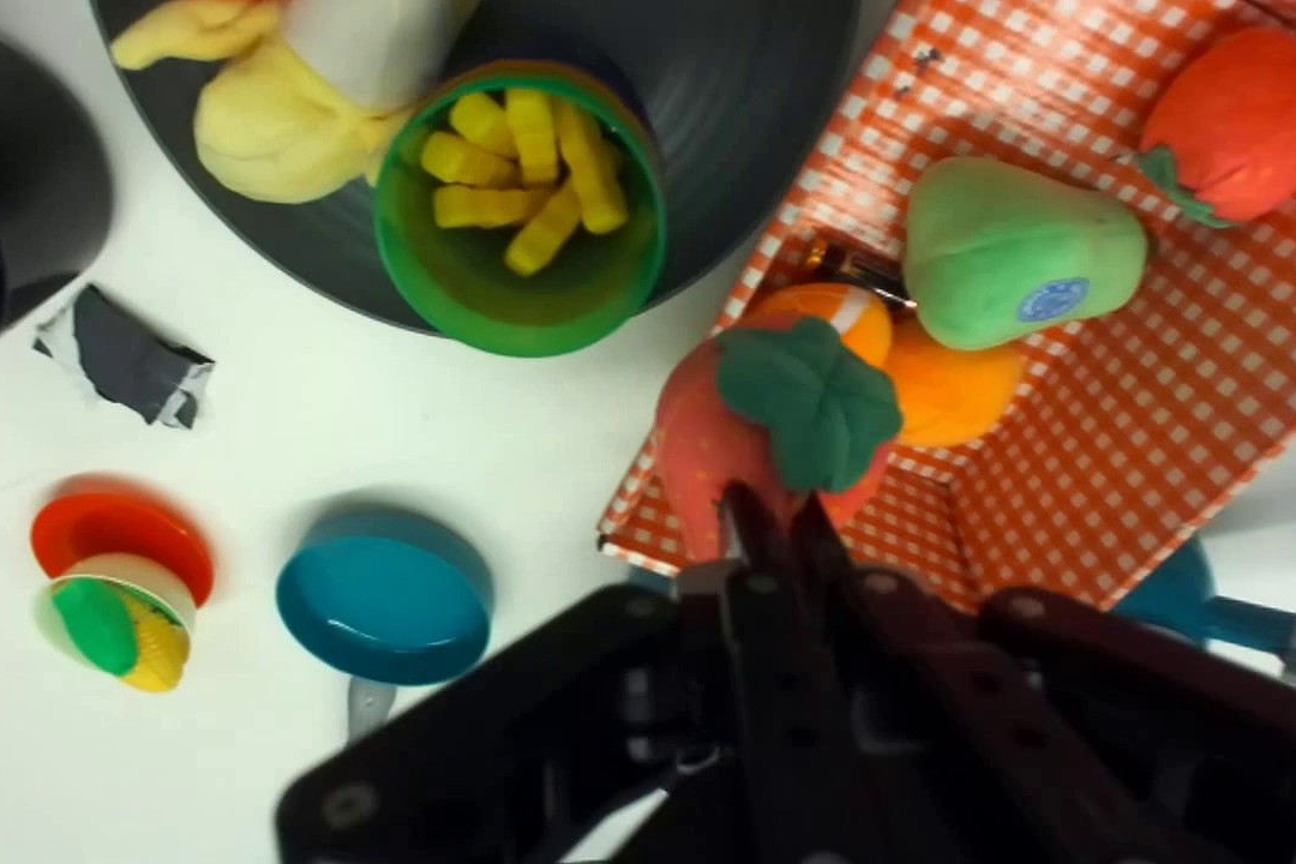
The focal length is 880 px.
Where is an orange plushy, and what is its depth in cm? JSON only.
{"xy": [958, 389], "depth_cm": 33.1}
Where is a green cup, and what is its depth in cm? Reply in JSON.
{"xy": [522, 322], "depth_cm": 26.6}
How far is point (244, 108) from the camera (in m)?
0.272
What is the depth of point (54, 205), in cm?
32.4
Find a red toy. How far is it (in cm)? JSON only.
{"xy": [1248, 126], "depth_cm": 26.4}
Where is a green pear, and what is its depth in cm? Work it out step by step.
Pixel: (1021, 251)
Edge pixels: (904, 253), (1147, 253)
Span in pixels = 1147 - 904 = 243 px
Physical span: about 8.0 cm
Depth = focal length * physical span / span in pixels = 880 * 8.0 / 243 = 29.0 cm
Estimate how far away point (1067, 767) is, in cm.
8.4
